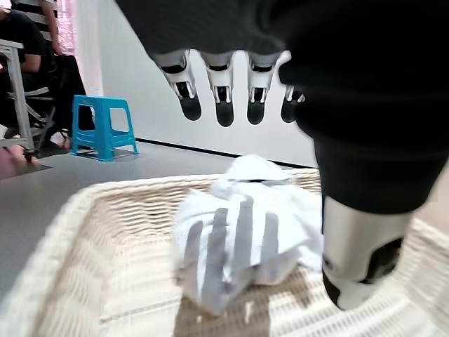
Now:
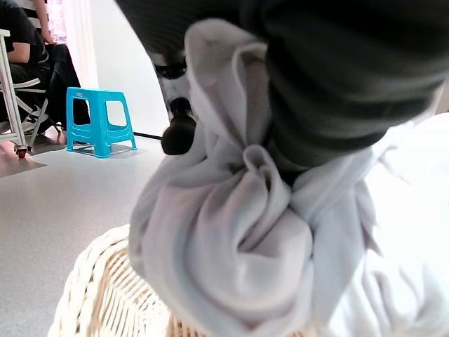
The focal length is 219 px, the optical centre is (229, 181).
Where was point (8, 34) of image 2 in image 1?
[21, 47]
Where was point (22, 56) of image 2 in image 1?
[32, 66]
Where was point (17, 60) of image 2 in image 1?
[28, 70]
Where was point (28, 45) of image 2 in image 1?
[39, 56]
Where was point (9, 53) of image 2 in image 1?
[21, 63]
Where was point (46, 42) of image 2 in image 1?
[55, 53]
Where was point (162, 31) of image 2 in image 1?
on the gripper
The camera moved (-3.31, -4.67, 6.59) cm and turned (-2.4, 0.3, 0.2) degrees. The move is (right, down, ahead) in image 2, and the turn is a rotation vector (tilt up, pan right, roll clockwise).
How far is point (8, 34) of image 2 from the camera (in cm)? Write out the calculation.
In image 1: (21, 47)
Lens distortion: small
With the camera's turn undone = (21, 47) rotated by (2.4, -0.3, -0.2) degrees = (13, 34)
Shift in x = 13 − 8 = 5 px, too small to triangulate
Depth ≈ 118.6 cm
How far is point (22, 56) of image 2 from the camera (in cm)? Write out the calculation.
In image 1: (32, 66)
Lens distortion: small
With the camera's turn undone = (32, 66) rotated by (2.4, -0.3, -0.2) degrees = (25, 54)
Shift in x = 25 − 22 = 3 px, too small to triangulate
Depth ≈ 129.9 cm
